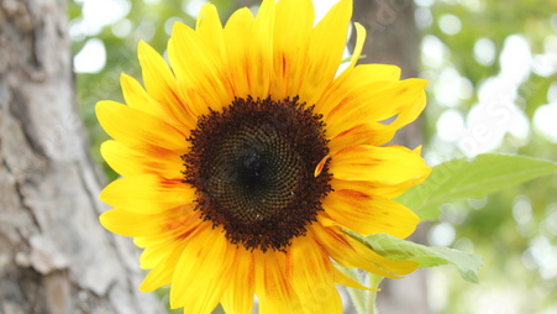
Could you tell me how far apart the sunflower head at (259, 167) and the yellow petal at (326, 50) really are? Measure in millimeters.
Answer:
That's roughly 67 mm.
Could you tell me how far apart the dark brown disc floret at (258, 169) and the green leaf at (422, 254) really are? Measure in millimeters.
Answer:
That's roughly 103 mm.
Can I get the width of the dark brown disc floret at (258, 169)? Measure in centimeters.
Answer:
The dark brown disc floret at (258, 169): about 6.2 cm.
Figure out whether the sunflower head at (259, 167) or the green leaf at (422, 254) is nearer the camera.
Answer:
Pretty sure it's the green leaf.
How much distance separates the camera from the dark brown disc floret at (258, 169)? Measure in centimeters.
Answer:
The depth is 42.1 cm.
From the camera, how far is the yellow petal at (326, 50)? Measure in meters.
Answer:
Its depth is about 0.381 m.
